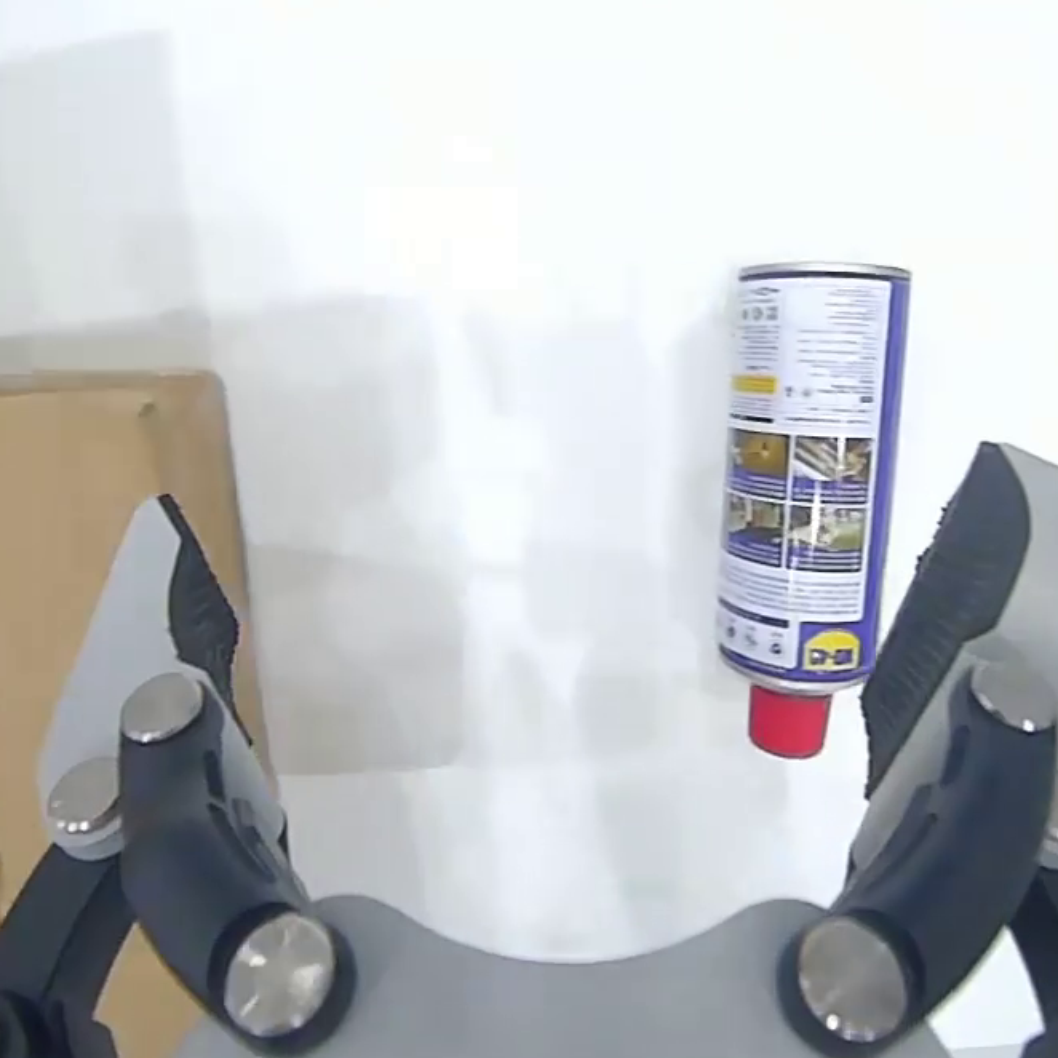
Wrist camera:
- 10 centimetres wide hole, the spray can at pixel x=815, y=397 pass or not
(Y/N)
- Y.
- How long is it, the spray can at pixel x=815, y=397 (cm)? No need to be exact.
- 19 centimetres.
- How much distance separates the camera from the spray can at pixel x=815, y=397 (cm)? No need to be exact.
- 27 centimetres.
